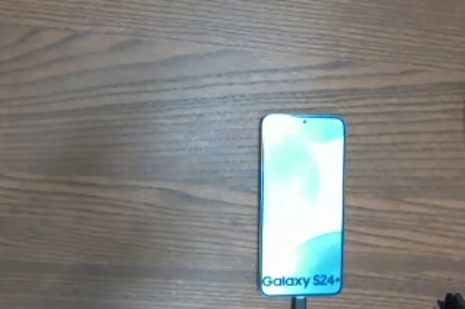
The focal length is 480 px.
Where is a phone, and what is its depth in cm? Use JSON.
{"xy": [299, 137], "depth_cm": 41.5}
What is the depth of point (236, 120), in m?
0.414
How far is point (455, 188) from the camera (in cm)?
44.5
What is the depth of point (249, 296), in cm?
41.7
